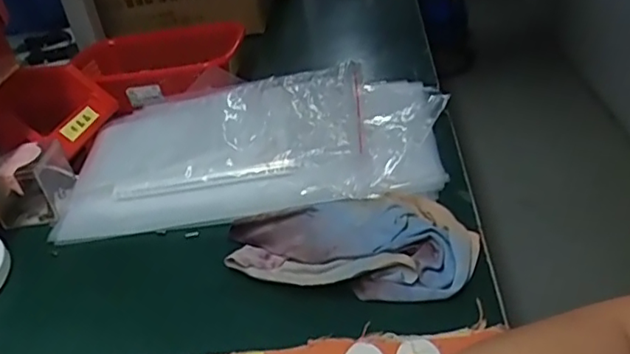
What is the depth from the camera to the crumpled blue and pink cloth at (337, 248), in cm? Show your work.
Edge pixels: (227, 256), (479, 254)
Physical size across the line of sight ≈ 18.5 cm
Size in pixels = √((479 − 227)² + (256 − 254)²) = 252 px
Focal length ≈ 590 px
Distance = focal length × physical size / size in pixels = 590 × 18.5 / 252 = 43.3 cm
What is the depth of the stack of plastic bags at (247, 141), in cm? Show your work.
Edge pixels: (47, 239), (449, 178)
Physical size across the line of sight ≈ 39.0 cm
Size in pixels = √((449 − 47)² + (239 − 178)²) = 407 px
Distance = focal length × physical size / size in pixels = 590 × 39.0 / 407 = 56.5 cm
